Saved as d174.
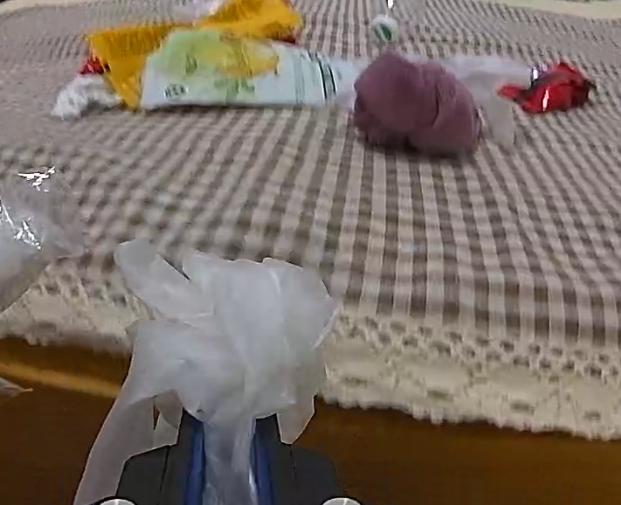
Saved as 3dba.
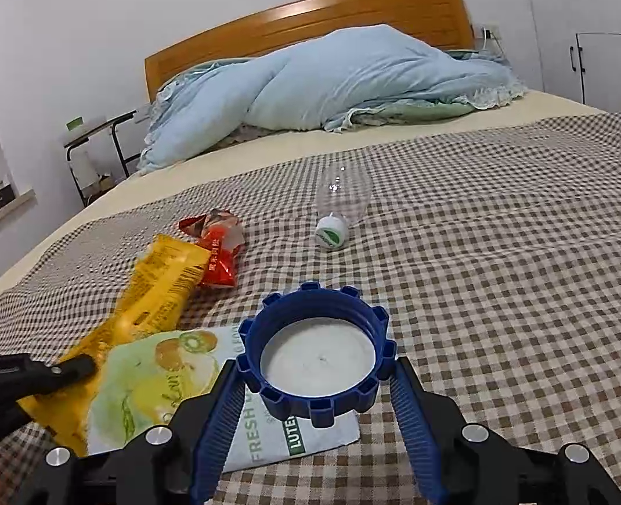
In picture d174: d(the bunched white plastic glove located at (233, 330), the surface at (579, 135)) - 34.5cm
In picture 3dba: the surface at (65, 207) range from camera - 162.7cm
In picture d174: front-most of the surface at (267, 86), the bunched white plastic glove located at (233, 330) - The bunched white plastic glove located at (233, 330)
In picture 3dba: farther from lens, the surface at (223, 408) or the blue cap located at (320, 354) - The blue cap located at (320, 354)
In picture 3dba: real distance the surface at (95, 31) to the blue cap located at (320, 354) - 242.3cm
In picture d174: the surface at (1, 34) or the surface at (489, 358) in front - The surface at (489, 358)
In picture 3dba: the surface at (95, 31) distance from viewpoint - 158.7cm
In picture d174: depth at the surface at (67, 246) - 13.1cm
